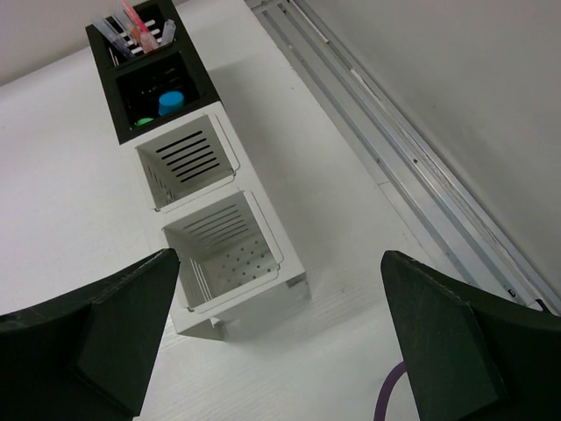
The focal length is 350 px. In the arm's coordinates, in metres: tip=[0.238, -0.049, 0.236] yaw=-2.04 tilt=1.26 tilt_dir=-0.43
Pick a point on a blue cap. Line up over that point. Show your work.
Blue cap: pixel (172, 100)
Where the gripper would land: (307, 315)
Gap right in the image ≈ -0.126 m
Gap up in the image ≈ 0.201 m
Image right, in the arm's axes = (cos(yaw), sin(yaw)) = (cos(-2.04), sin(-2.04)) = (-0.452, -0.892)
Image up, in the arm's axes = (-sin(yaw), cos(yaw)) = (0.892, -0.452)
Move = gap right × image right + gap up × image up = -0.126 × (-0.452, -0.892) + 0.201 × (0.892, -0.452) = (0.236, 0.022) m
Target = tip + move = (0.238, -0.049) + (0.236, 0.022) = (0.474, -0.027) m
Distance to move = √(0.236² + 0.022²) = 0.237 m
Lined up already (within 0.02 m)? 0.237 ≥ 0.02, so no
